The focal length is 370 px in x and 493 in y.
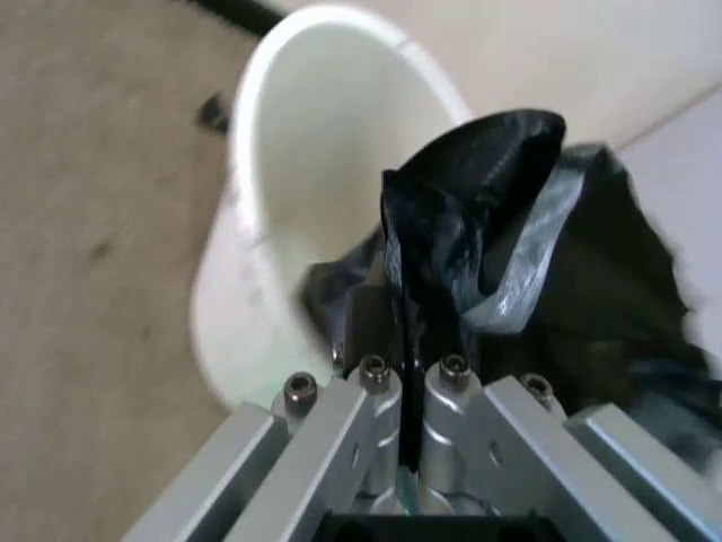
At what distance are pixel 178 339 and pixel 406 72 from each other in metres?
0.318

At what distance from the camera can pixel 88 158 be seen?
39.0 centimetres

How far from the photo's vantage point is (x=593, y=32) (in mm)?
650

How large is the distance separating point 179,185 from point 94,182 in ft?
0.284

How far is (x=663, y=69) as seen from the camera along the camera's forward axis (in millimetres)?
738

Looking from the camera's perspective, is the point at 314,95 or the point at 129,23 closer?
the point at 314,95

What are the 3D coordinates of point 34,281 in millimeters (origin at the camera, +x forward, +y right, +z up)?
(337, -307, -4)

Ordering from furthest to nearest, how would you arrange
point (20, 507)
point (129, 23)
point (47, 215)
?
point (129, 23)
point (47, 215)
point (20, 507)

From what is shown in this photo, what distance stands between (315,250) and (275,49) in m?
0.257

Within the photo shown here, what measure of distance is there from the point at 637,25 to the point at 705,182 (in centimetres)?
36.5

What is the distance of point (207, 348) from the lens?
0.382 meters

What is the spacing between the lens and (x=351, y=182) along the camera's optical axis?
0.432 meters

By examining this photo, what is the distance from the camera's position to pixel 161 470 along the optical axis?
0.357 metres

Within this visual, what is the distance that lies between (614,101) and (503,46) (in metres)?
0.335

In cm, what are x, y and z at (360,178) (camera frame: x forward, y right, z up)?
(42.8, 0.0, 8.5)

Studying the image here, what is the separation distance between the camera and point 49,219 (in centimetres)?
35.6

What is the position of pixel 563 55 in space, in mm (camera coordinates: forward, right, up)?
(690, 389, 316)

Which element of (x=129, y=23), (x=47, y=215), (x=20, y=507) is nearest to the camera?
(x=20, y=507)

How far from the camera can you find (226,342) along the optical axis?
338mm

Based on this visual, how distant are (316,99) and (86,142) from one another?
267mm

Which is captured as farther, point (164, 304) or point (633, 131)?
point (633, 131)

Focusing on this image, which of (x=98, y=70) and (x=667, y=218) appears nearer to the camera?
(x=98, y=70)

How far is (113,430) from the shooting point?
34.3 cm
